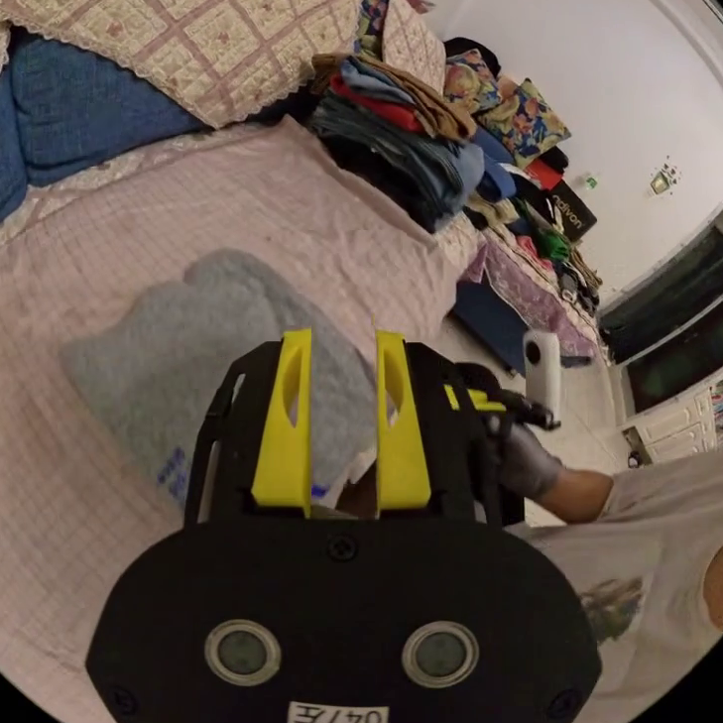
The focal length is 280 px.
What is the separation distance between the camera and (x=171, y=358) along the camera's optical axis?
0.277 m

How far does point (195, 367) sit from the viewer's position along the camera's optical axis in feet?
0.950

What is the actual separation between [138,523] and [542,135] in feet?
8.375

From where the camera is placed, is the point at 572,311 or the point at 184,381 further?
the point at 572,311

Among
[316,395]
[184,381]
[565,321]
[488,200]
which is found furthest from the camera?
[565,321]

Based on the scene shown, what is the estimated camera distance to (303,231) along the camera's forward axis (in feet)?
1.548

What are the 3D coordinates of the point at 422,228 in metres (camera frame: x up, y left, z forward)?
(0.322, -0.154, 0.624)

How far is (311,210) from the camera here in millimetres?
507

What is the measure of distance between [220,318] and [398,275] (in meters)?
0.363

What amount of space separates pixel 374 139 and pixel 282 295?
1.497 ft

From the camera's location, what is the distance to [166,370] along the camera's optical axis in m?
0.270

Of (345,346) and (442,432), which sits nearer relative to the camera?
(442,432)

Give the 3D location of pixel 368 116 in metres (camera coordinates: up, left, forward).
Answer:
(0.553, -0.024, 0.481)

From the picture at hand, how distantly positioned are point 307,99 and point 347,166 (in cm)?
25.0

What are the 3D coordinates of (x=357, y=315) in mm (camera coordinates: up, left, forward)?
(76, 6, 458)

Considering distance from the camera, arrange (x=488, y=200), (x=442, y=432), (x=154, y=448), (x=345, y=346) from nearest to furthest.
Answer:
(x=442, y=432) → (x=154, y=448) → (x=345, y=346) → (x=488, y=200)

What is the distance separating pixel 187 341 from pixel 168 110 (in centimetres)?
48.8

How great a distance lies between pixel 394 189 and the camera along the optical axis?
597 mm

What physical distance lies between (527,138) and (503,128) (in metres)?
0.186

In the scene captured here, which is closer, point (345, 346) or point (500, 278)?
point (345, 346)

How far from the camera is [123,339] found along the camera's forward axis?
0.252 m

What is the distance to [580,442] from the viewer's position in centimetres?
183.9

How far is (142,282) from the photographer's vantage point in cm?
28.6
